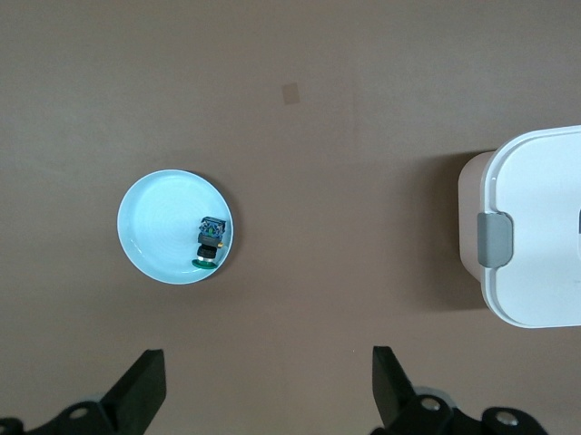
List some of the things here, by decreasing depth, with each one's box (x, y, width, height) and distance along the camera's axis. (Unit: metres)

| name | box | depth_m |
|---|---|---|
| light blue plate | [117, 169, 116, 116] | 0.568 |
| small toy figurine | [192, 217, 34, 52] | 0.543 |
| white plastic container | [458, 126, 123, 202] | 0.394 |

